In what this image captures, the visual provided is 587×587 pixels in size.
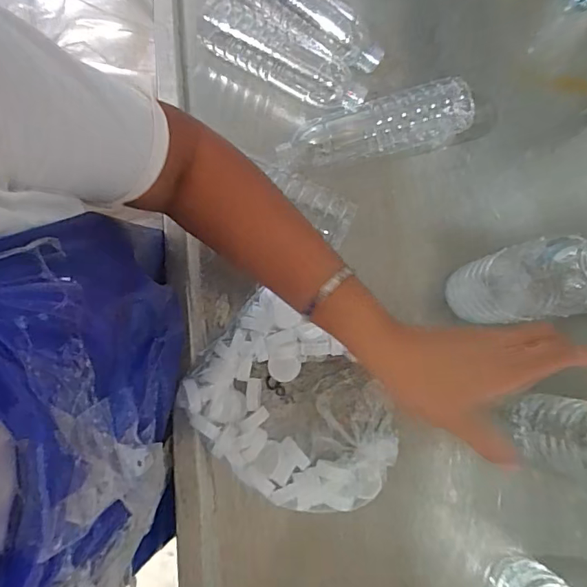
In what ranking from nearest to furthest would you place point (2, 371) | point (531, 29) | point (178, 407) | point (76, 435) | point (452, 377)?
point (2, 371) < point (76, 435) < point (452, 377) < point (178, 407) < point (531, 29)

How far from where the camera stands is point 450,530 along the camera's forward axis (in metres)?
0.471

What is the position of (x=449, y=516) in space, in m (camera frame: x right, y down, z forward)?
(0.141, 0.203, 0.472)

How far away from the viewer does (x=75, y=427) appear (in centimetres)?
21.2

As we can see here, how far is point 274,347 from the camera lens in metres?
0.454

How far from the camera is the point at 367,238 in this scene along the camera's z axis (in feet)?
1.691

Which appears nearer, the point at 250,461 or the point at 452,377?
the point at 452,377

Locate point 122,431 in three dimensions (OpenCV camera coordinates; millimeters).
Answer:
(-95, 73, 253)

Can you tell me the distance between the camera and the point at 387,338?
342 millimetres

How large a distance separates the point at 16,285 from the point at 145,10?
0.879 metres

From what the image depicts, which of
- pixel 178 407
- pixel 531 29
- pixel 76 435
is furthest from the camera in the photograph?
pixel 531 29

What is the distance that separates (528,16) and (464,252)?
38.4cm

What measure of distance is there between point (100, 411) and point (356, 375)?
0.956 feet

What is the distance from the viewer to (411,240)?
506mm

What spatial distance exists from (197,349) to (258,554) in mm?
197

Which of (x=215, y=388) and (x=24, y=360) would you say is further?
(x=215, y=388)

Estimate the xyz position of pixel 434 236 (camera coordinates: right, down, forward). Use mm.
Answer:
(148, -66, 501)

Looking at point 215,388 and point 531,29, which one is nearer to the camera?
point 215,388

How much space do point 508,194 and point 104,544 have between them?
0.478 metres

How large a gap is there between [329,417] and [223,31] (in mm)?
435

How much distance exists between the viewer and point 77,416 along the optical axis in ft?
0.705

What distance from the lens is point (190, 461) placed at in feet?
1.490

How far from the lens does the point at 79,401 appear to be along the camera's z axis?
220 mm
